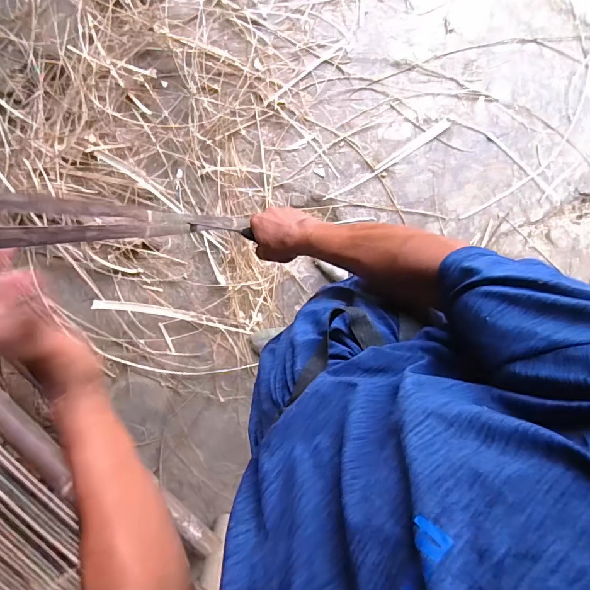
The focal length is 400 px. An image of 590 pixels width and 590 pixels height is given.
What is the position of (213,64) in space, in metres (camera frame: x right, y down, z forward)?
(-0.244, -0.706, 1.161)

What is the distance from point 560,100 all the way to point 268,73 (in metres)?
0.905

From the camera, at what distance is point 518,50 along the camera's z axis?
1110 mm

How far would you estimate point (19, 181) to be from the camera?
1219mm

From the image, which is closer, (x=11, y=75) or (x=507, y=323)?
(x=507, y=323)

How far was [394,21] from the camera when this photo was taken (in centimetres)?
112.1

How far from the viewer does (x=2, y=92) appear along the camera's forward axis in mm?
1220

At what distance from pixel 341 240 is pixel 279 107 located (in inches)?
36.04

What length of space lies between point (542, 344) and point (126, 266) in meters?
1.307

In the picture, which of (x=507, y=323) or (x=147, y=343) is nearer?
(x=507, y=323)

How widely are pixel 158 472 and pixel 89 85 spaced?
49.78 inches

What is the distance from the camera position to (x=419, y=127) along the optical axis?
118.3 cm

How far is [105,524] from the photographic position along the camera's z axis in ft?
1.132

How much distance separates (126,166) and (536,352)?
127.8 cm

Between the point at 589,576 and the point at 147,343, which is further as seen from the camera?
the point at 147,343

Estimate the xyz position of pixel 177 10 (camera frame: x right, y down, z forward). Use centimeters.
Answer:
(-35.2, -86.1, 113.7)

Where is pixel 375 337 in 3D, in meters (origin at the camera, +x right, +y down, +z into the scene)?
(0.082, 0.040, 0.405)

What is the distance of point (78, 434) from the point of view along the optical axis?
34.5 centimetres

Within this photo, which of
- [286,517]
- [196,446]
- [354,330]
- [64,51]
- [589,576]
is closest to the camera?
[589,576]

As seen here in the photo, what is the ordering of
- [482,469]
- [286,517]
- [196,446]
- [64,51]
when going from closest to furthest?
[482,469], [286,517], [64,51], [196,446]

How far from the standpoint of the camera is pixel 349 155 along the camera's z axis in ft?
4.039

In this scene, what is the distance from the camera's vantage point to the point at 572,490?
0.595 ft

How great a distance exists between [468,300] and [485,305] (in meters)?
0.017
